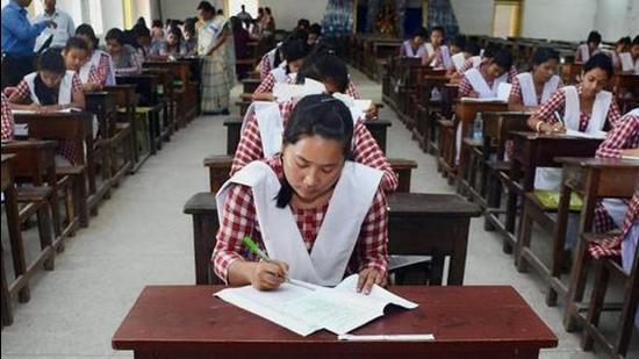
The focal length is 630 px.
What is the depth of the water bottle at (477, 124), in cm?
473.8
